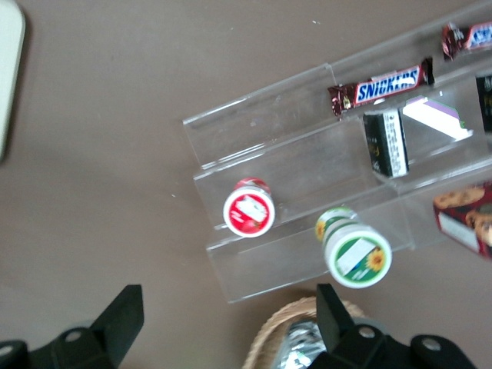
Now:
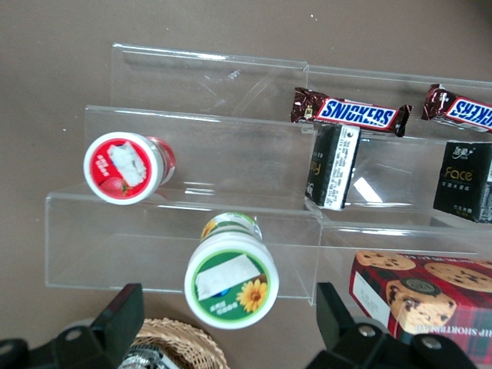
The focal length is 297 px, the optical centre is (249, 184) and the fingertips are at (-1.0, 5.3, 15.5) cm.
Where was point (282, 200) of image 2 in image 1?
[356, 181]
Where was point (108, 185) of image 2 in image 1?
[246, 227]
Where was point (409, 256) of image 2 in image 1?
[477, 186]
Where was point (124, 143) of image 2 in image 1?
[244, 197]
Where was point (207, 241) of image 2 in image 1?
[331, 239]
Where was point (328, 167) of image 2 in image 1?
[385, 148]
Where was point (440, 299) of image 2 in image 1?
out of view
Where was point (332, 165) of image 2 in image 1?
[387, 145]
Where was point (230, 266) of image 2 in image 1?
[355, 248]
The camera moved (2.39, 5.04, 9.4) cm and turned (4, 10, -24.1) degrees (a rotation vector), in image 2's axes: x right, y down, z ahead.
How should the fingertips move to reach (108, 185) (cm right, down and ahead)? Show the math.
Same point in image 1: (246, 227)
Lens distortion: small
Corrected for the turn = (246, 227) rotated by (-4, -10, 24.1) degrees = (172, 233)
Parallax in x = 172 - 108 = 64 px
Pixels from centre = 172 - 249 = -77 px
Depth = (focal length × move right - pixels from centre × move ahead) / parallax = (297 × 2.39 - (-77) × 9.4) / 64 = (709.83 - (-723.8)) / 64 = 1433.63 / 64 = 22.4 cm
Right of the camera = (x - centre x) × depth / focal length = (108 - 249) × 22.4 / 297 = -10.6 cm
Down from the camera = (y - centre y) × depth / focal length = (185 - 184) × 22.4 / 297 = 0.1 cm
Offset = (right, down, depth) - fingertips = (-10.6, 0.1, 22.4) - (-1.0, 5.3, 15.5) = (-9.6, -5.2, 6.9) cm
Between the fingers? no
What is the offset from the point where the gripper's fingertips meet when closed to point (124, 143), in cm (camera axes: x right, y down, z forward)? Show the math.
Same point in image 1: (244, 197)
Lens distortion: small
Corrected for the turn = (244, 197) rotated by (-4, -10, 24.1) degrees = (183, 204)
Parallax in y = 204 - 143 = 61 px
Pixels from centre = 204 - 184 = 20 px
Depth = (focal length × move down - pixels from centre × move ahead) / parallax = (297 × 5.04 - 20 × 9.4) / 61 = (1496.88 - 188) / 61 = 1308.88 / 61 = 21.5 cm
Right of the camera = (x - centre x) × depth / focal length = (124 - 249) × 21.5 / 297 = -9.0 cm
Down from the camera = (y - centre y) × depth / focal length = (143 - 184) × 21.5 / 297 = -3.0 cm
Offset = (right, down, depth) - fingertips = (-9.0, -3.0, 21.5) - (-1.0, 5.3, 15.5) = (-8.0, -8.3, 6.0) cm
Between the fingers? no
